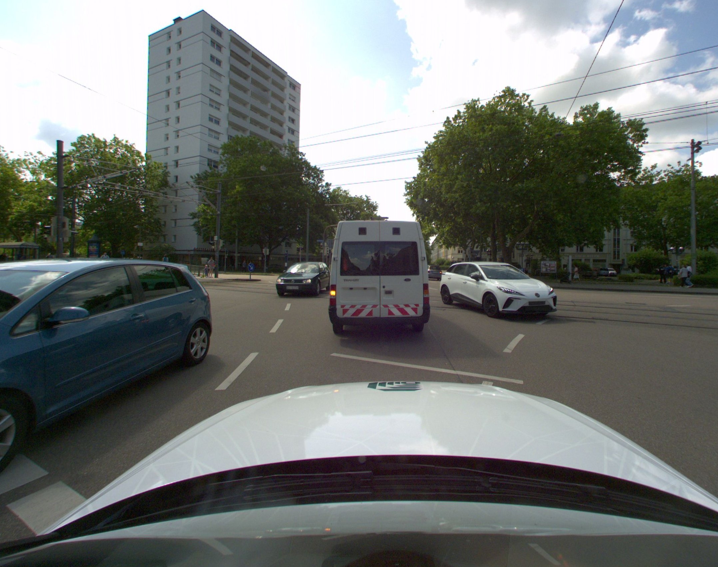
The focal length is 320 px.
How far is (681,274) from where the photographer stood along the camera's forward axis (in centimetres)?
2199

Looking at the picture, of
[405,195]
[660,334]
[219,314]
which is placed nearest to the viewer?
[219,314]

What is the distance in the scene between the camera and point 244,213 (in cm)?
4827

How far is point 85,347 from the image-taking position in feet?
10.6

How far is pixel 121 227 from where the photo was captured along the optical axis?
183 feet

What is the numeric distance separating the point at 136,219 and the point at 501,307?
64.1m

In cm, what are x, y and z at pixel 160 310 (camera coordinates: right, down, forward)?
(-244, 31, 431)

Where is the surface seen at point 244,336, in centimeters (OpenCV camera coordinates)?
(-227, 102, 688)

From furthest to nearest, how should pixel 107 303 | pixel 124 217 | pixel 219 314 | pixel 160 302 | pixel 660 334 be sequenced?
pixel 124 217
pixel 660 334
pixel 219 314
pixel 160 302
pixel 107 303

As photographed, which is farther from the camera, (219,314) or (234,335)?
(234,335)

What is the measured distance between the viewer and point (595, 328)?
6.98m

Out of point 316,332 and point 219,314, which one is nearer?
point 219,314

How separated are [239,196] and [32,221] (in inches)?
1304

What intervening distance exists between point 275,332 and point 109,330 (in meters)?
3.75

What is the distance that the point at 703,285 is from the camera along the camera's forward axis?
2213cm

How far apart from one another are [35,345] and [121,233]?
215ft

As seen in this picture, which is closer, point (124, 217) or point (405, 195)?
point (405, 195)

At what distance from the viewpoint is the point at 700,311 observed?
9.41 meters

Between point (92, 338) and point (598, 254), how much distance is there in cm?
8509

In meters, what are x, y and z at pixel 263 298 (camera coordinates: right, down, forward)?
(-3.67, 0.54, 13.12)

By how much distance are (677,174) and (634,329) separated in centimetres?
5738

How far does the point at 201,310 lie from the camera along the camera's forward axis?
5.19m

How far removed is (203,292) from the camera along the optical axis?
5291mm
